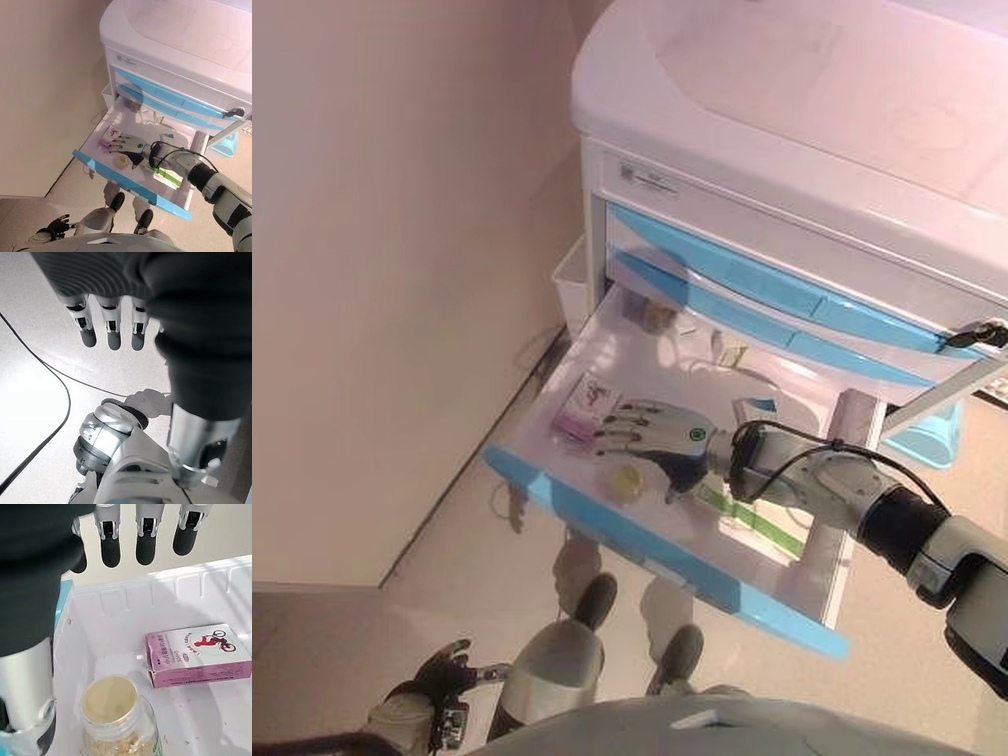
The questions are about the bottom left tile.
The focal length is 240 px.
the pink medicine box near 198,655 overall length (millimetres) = 112
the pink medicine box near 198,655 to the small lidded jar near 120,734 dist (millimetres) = 150
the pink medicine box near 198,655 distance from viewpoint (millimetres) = 269
